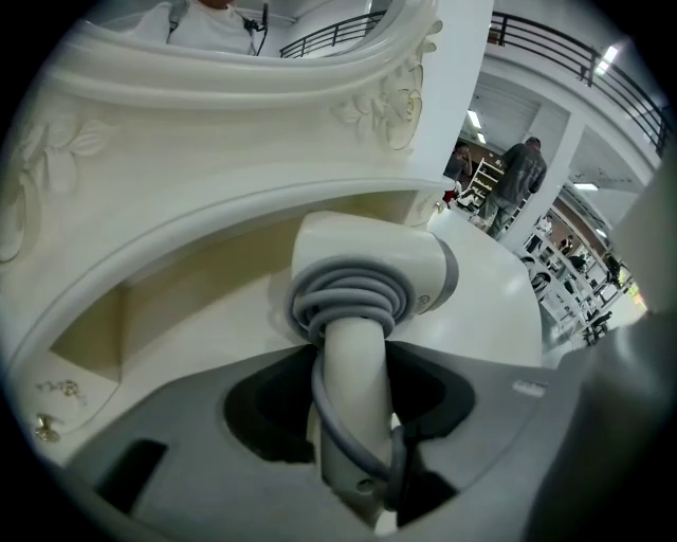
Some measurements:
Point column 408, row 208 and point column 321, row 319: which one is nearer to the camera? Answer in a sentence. Measured from the camera, the closer of point column 408, row 208 and point column 321, row 319 is point column 321, row 319.
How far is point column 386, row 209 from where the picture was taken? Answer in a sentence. Point column 386, row 209 appears at a camera distance of 256 mm.
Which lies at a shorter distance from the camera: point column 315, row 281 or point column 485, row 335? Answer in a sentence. From the camera's viewpoint, the closer of point column 315, row 281 and point column 485, row 335 is point column 315, row 281.
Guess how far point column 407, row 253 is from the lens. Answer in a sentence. The depth of point column 407, row 253 is 98 mm.
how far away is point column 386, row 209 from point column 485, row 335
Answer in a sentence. Measured point to point, point column 485, row 335 and point column 386, row 209 are 232 mm apart.
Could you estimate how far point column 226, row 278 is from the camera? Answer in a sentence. Point column 226, row 278 appears at a camera distance of 140 mm.
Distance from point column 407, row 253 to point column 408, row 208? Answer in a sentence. Measured point to point, point column 408, row 208 and point column 407, row 253 are 176 mm apart.
